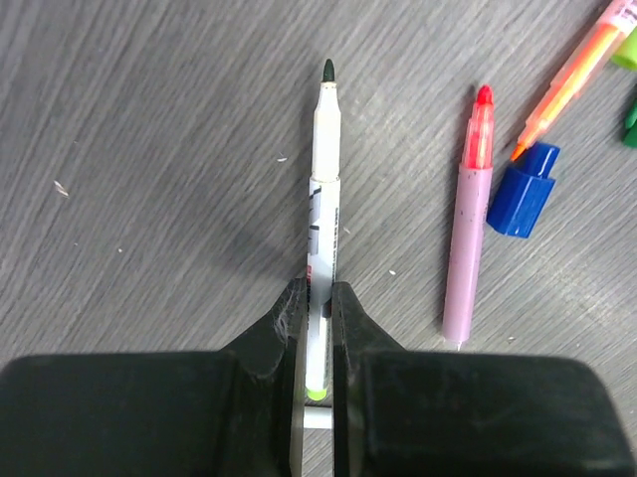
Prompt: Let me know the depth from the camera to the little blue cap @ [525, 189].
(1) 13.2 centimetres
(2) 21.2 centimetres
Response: (1)

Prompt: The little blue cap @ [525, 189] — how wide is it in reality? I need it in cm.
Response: 1.6 centimetres.

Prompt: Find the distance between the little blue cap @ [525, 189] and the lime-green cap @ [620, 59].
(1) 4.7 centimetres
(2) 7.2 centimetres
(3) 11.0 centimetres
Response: (1)

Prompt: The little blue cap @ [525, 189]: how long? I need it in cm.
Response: 3.3 centimetres.

